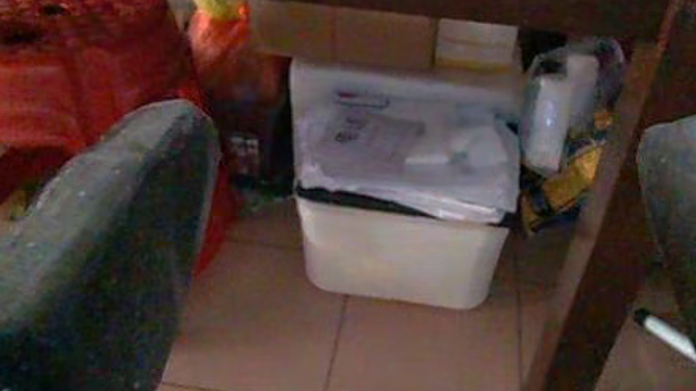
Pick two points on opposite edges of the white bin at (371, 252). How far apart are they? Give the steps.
Real size: about 28.6 cm
Opposite edges: (304, 242), (492, 271)
Apparent size = sqrt((492 - 304)^2 + (271 - 242)^2) = 190 px
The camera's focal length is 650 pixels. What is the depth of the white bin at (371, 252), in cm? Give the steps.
Distance = focal length * real size / apparent size = 650 * 28.6 / 190 = 97.8 cm
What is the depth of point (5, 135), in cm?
74.6
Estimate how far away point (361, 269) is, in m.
0.988
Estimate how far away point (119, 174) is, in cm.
7.2
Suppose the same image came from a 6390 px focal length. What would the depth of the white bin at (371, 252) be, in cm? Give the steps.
Distance = focal length * real size / apparent size = 6390 * 28.6 / 190 = 961.9 cm
